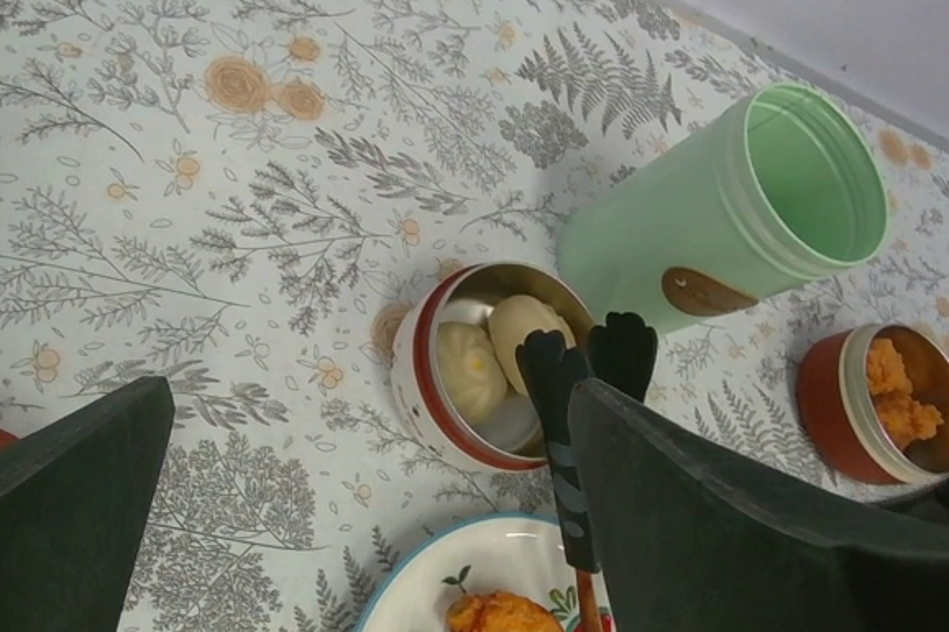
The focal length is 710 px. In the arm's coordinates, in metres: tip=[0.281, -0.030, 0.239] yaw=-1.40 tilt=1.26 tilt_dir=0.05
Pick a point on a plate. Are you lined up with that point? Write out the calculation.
Plate: at (496, 554)
Where the gripper would land if lowered straight down: (207, 490)
Error right in the picture ≈ 0.158 m
Error up in the picture ≈ -0.028 m
Picture right, in the arm's axes = (cos(yaw), sin(yaw)) = (cos(-1.40), sin(-1.40)) = (0.170, -0.985)
Picture up, in the arm's axes = (-sin(yaw), cos(yaw)) = (0.985, 0.170)
Move = error right × picture right + error up × picture up = 0.158 × (0.170, -0.985) + (-0.028) × (0.985, 0.170) = (-0.001, -0.160) m
Target = tip + move = (0.281, -0.030) + (-0.001, -0.160) = (0.280, -0.190) m
Length of the move = √((-0.001)² + (-0.160)²) = 0.160 m
Lined up (within 0.02 m)? 0.160 ≥ 0.02, so no
